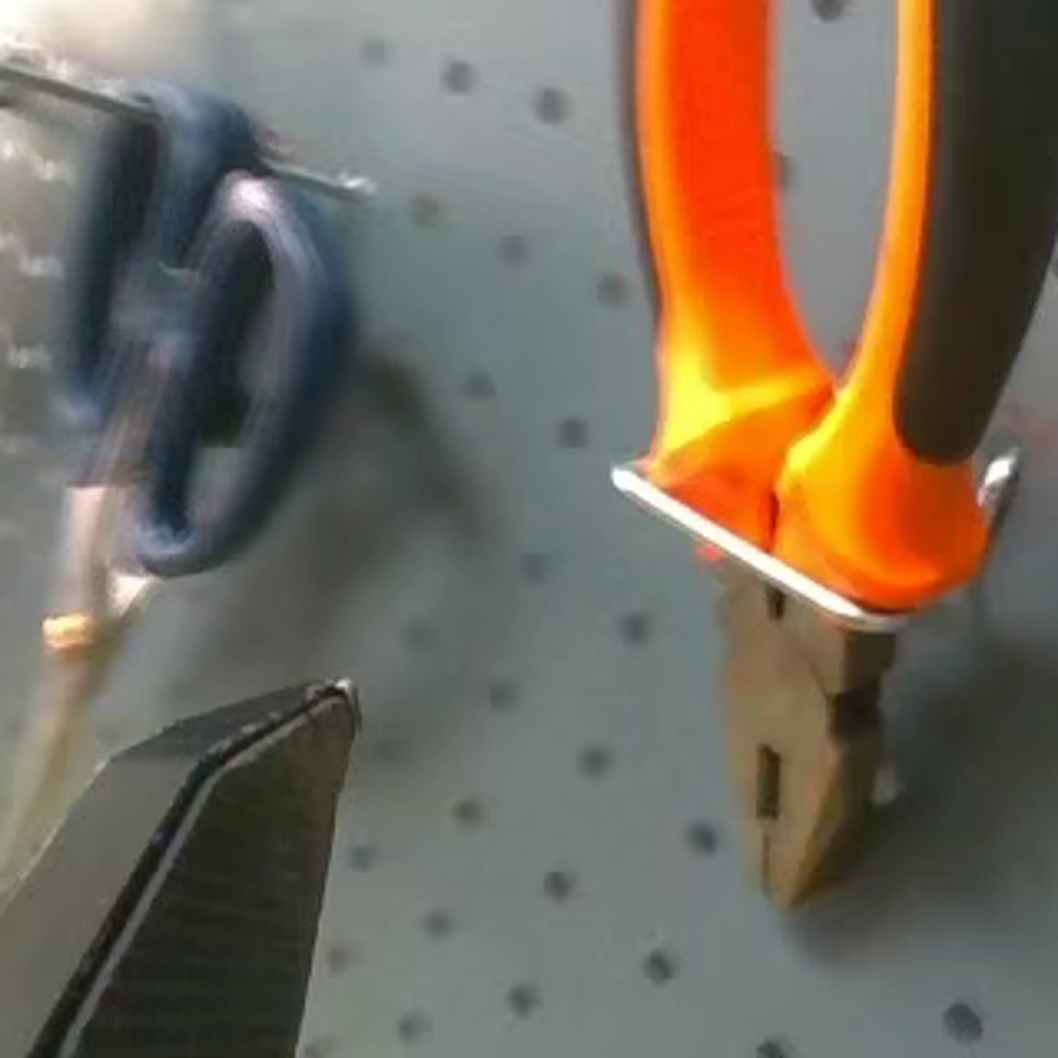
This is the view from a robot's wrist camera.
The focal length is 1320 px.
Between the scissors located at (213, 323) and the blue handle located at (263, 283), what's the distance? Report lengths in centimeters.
1.1 cm

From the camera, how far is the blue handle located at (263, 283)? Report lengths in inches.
9.0 in

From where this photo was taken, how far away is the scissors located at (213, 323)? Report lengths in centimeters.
22.9 cm

